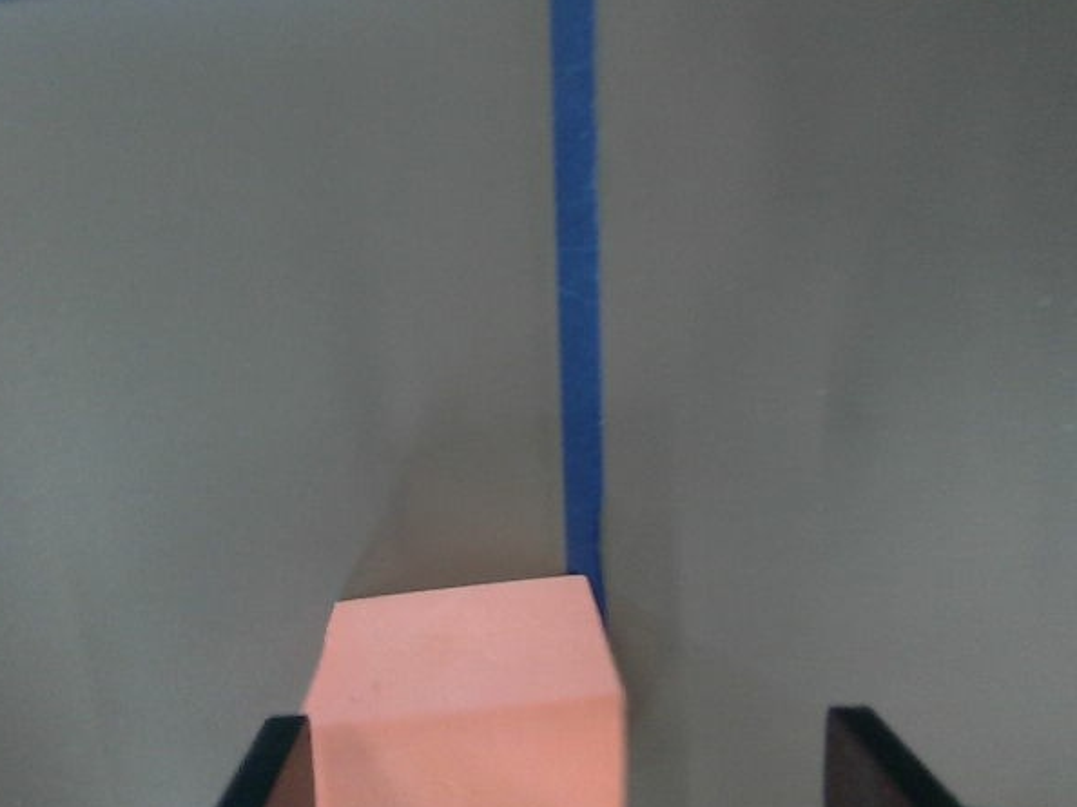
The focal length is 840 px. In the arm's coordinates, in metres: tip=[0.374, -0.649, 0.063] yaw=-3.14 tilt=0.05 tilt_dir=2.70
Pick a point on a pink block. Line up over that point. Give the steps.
Pink block: pixel (466, 706)
Going straight down, the gripper lands at: (559, 714)
Gap right in the image ≈ -0.018 m
Gap up in the image ≈ 0.002 m
Image right, in the arm's axes = (cos(yaw), sin(yaw)) = (cos(-3.14), sin(-3.14)) = (-1.000, -0.002)
Image up, in the arm's axes = (-sin(yaw), cos(yaw)) = (0.002, -1.000)
Move = gap right · image right + gap up · image up = -0.018 · (-1.000, -0.002) + 0.002 · (0.002, -1.000) = (0.018, -0.002) m
Target = tip + move = (0.374, -0.649) + (0.018, -0.002) = (0.392, -0.651) m
Distance to move = √(0.018² + (-0.002)²) = 0.018 m
Already lined up (within 0.02 m)? 0.018 < 0.02, so yes
